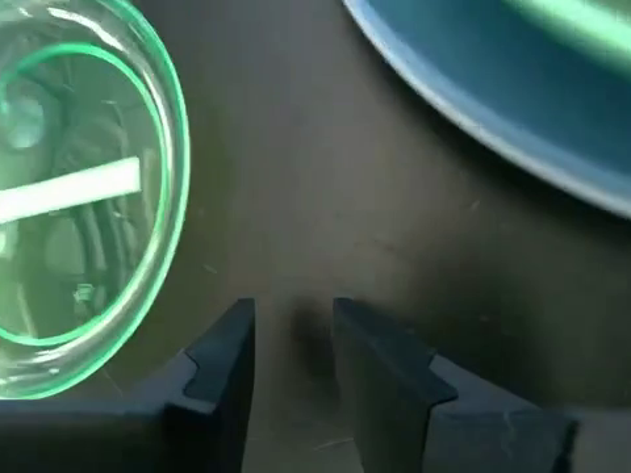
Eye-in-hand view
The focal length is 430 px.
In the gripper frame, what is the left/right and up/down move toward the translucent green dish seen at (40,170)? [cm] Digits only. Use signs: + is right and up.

[-8.4, 2.8]

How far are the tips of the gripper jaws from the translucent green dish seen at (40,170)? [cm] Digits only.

10.1

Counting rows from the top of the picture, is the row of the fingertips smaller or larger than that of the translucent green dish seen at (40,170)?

larger

